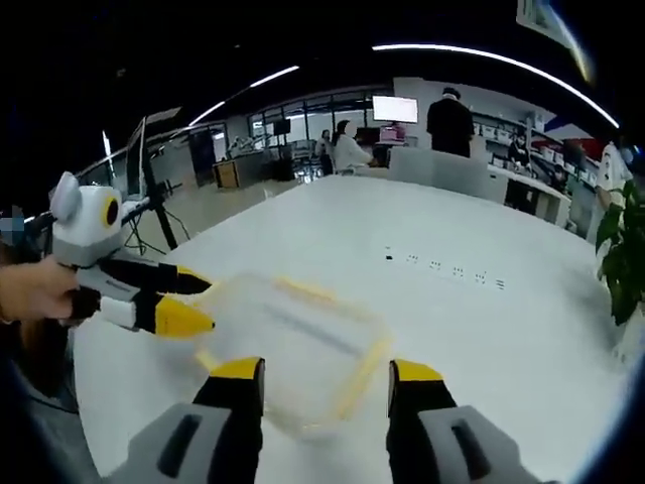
how far away is the point at (x=256, y=114) from the camera in this shot
Reply in plain English. Answer: That's 4850 millimetres.
how far away is the point at (x=454, y=207) from the camera in this shot
Reply in plain English. Answer: That's 526 millimetres.
how far away is the point at (x=363, y=91) from the camera in this shot
Reply in plain English. Answer: That's 3647 millimetres.
